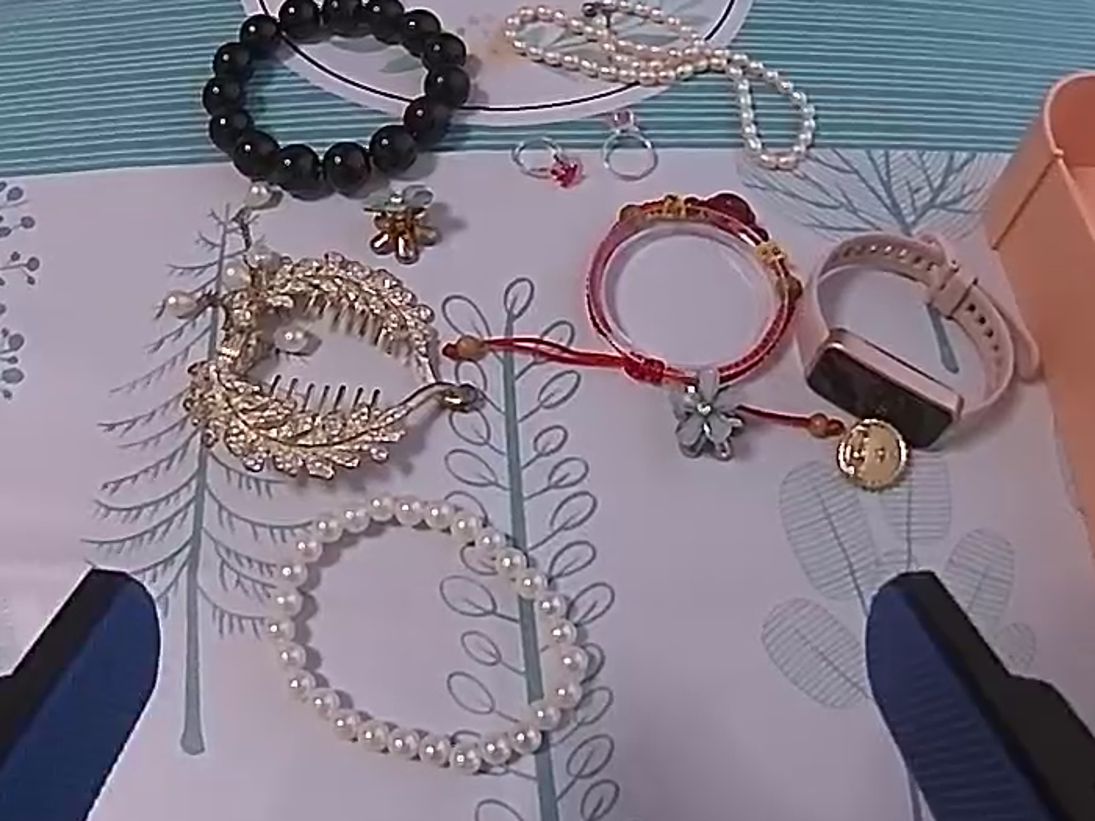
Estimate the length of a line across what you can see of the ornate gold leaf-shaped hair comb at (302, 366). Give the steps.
Actual size ≈ 7.4 cm
Edges: (194, 424), (423, 302)
Size in pixels = sqrt((423 - 194)^2 + (424 - 302)^2) = 259 px
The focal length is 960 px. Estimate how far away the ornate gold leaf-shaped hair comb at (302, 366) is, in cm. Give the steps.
Depth = focal length * actual size / size in pixels = 960 * 7.4 / 259 = 27.4 cm
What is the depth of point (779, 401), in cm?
26.2
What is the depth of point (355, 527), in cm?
23.6
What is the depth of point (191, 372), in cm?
26.4
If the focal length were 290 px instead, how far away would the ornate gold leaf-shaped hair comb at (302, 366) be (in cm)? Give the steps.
Depth = focal length * actual size / size in pixels = 290 * 7.4 / 259 = 8.3 cm
